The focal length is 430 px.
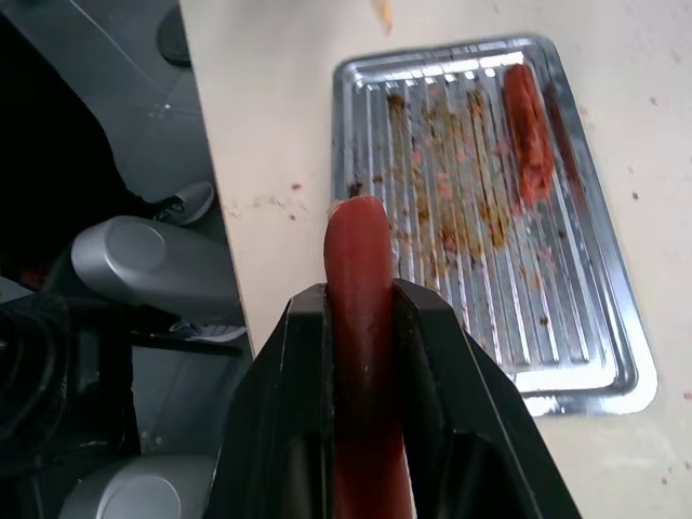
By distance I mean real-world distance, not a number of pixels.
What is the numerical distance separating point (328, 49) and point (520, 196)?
181 millimetres

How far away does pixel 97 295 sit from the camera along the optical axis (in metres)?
0.39

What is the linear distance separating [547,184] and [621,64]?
103 mm

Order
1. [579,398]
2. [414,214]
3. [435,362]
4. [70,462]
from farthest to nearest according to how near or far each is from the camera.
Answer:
[70,462] > [414,214] > [579,398] > [435,362]

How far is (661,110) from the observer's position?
0.780 feet

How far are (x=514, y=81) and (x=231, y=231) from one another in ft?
0.62

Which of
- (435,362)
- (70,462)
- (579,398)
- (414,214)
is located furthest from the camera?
(70,462)

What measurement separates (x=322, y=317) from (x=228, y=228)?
20.4 centimetres

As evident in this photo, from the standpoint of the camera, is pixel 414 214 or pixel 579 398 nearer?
pixel 579 398

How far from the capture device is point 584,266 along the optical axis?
21.0 cm

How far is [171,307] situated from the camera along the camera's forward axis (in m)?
0.43

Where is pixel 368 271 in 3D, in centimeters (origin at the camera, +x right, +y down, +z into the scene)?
(0.6, 0.2, 8.6)

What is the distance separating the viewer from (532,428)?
2.31 inches

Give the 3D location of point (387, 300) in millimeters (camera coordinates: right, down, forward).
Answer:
(10, 8, 87)

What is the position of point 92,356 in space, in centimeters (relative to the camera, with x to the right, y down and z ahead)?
(-18.9, 7.4, 32.5)

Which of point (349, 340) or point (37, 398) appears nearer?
point (349, 340)

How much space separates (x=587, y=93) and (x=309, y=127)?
17.1 centimetres

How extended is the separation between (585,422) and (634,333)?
0.156 ft

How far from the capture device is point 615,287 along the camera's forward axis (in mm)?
205

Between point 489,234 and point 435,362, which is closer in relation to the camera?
point 435,362

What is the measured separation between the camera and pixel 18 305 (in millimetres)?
327

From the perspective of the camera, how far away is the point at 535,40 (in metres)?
0.26

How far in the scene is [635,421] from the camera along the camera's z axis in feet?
0.61
